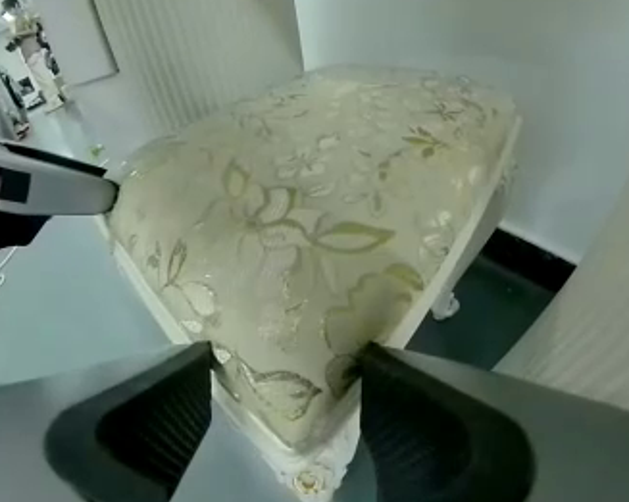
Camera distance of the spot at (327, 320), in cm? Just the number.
9.8
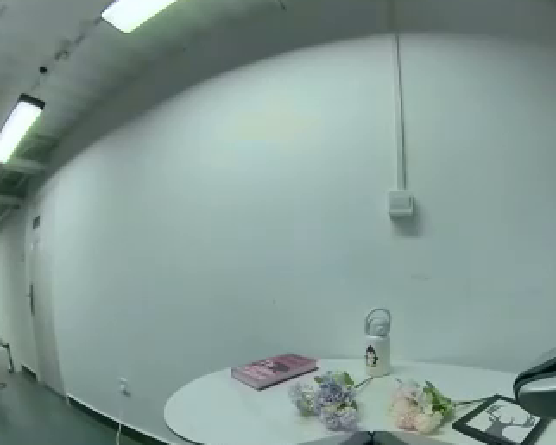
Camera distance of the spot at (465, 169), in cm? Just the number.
80.2
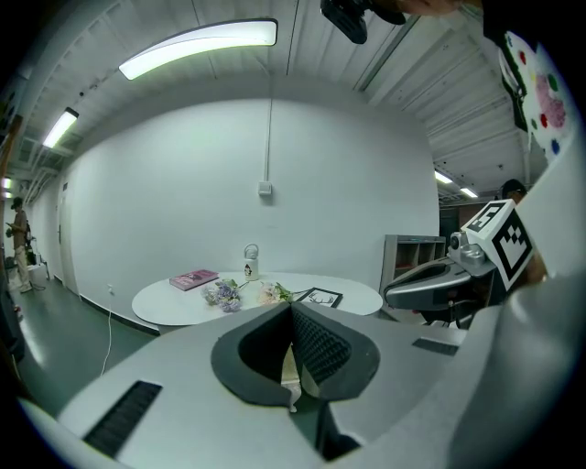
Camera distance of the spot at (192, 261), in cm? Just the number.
87.3
